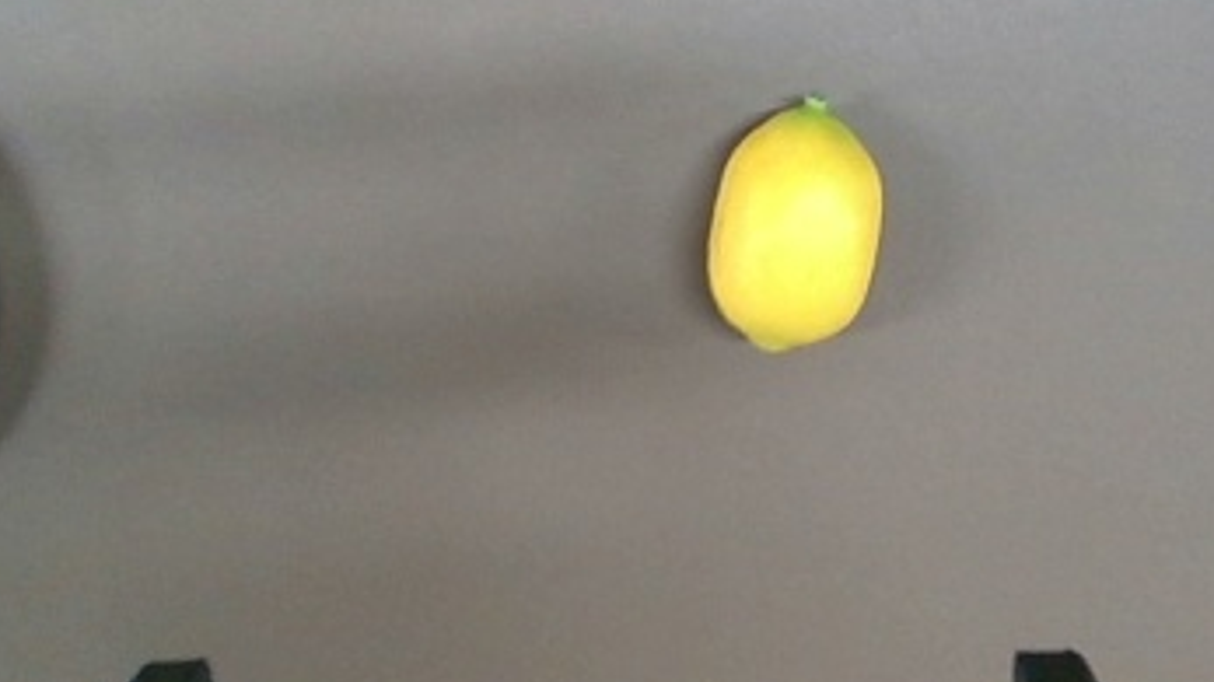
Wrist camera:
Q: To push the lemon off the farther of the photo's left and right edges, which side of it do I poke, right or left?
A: right
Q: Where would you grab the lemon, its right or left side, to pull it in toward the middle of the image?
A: left
